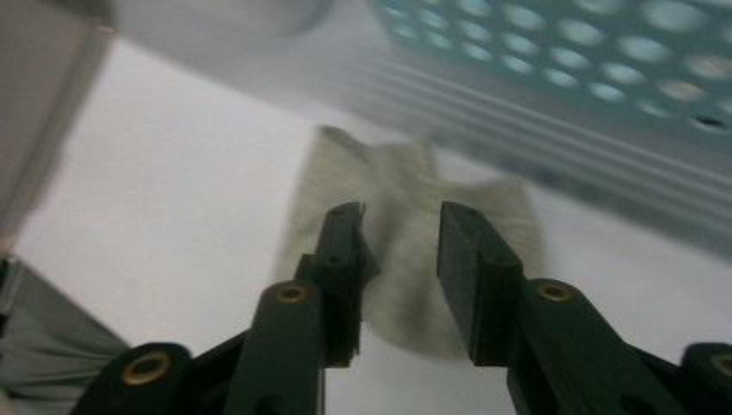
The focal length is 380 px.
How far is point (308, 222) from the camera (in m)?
0.170
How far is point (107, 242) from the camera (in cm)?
20.8
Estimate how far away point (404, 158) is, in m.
0.159
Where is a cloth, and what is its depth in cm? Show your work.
Pixel: (380, 175)
Edges: (376, 333), (437, 181)
Size in the image = √((437 − 376)² + (333 − 181)²) = 164 px
Real size ≈ 6.7 cm
Distance = focal length × real size ÷ size in the image = 380 × 6.7 ÷ 164 = 15.5 cm
